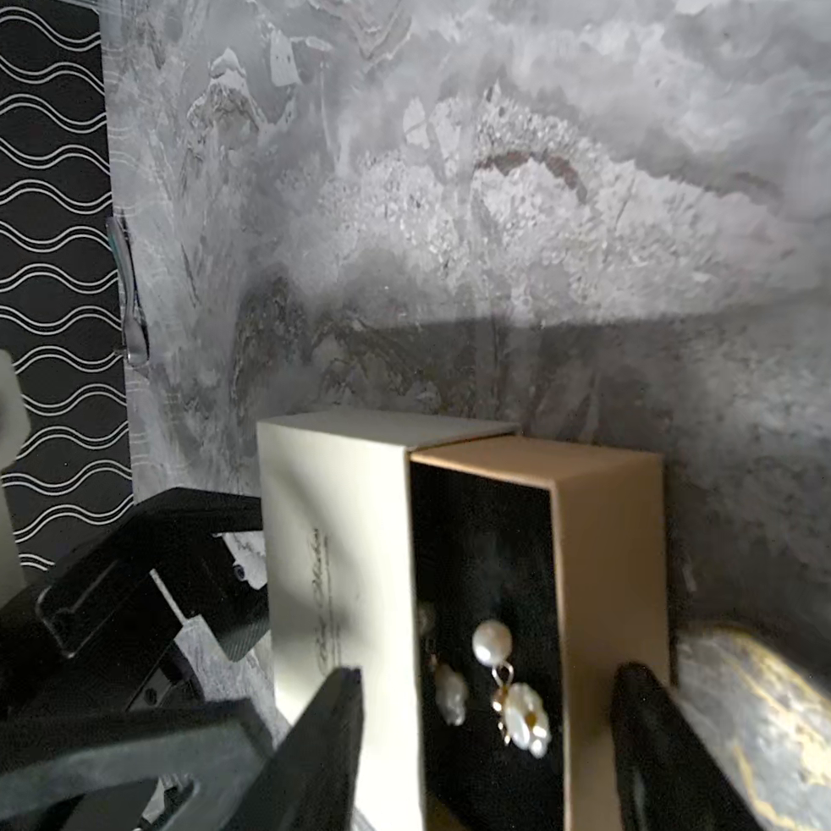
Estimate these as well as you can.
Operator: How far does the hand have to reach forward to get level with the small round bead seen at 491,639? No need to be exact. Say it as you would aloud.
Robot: two centimetres
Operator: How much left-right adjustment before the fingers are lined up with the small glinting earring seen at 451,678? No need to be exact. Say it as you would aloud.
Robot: left by one centimetre
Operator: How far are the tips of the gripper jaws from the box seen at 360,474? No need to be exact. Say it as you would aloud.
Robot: six centimetres
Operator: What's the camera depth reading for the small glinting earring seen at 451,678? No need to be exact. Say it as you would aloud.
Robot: fourteen centimetres
